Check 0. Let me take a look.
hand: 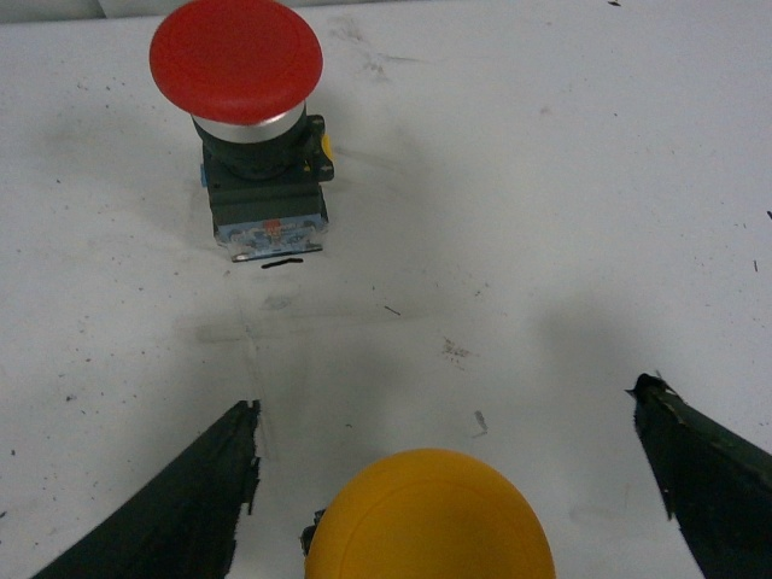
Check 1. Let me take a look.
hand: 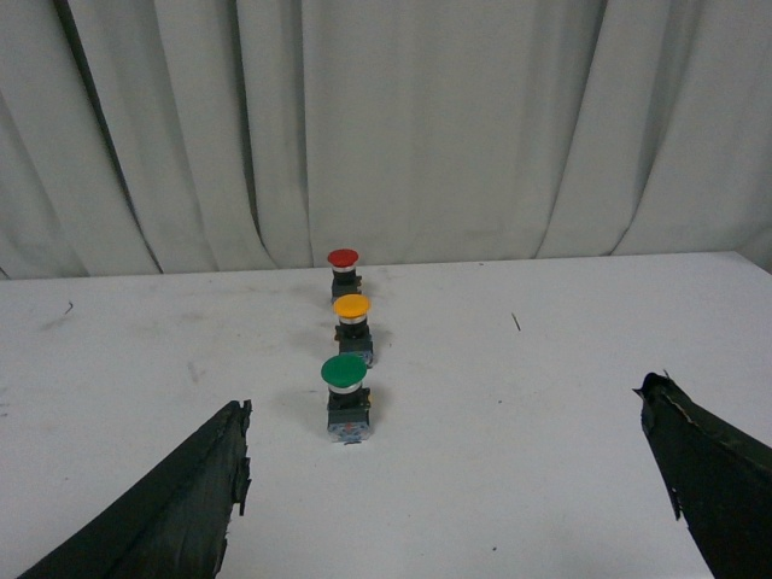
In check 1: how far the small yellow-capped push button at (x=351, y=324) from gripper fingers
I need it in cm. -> 38.7cm
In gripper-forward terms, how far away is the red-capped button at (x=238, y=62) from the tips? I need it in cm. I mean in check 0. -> 4.6cm
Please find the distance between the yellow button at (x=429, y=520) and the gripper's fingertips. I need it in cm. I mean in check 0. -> 3.1cm
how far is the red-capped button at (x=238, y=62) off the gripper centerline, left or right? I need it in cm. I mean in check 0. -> left by 4.2cm
